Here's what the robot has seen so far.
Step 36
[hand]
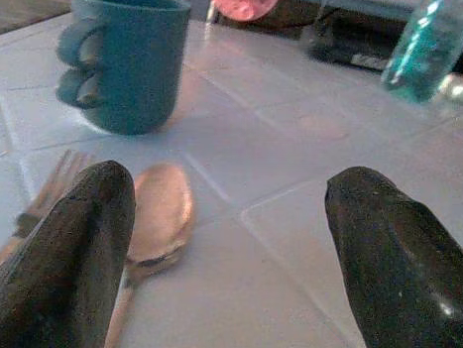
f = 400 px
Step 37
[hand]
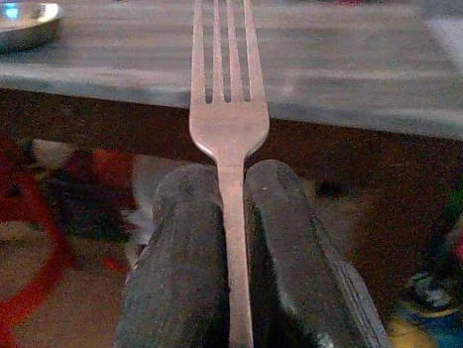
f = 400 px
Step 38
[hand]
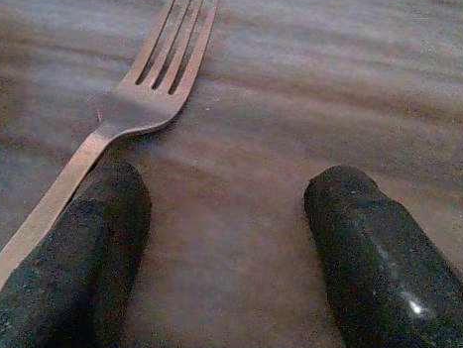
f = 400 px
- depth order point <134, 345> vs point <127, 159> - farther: point <127, 159>
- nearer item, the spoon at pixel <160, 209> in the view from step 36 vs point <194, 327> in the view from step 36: point <194, 327> in the view from step 36
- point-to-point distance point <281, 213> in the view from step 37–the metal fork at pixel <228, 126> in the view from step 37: 0.050 m
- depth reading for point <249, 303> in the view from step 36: 0.175 m
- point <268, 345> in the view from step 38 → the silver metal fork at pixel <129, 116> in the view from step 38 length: 0.070 m
